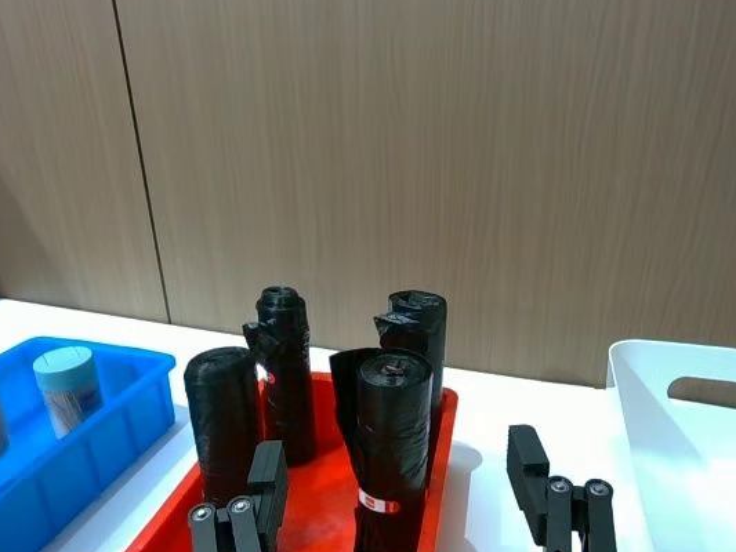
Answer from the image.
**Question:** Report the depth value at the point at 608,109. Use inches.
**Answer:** ~19.7 in

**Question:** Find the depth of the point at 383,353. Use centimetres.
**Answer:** ~34.8 cm

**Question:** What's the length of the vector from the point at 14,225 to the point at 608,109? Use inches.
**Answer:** ~31.8 in

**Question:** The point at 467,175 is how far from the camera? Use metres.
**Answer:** ~0.566 m

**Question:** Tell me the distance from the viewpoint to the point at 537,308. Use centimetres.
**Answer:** ~59.1 cm

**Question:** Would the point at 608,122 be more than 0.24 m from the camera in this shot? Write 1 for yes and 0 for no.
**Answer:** 1

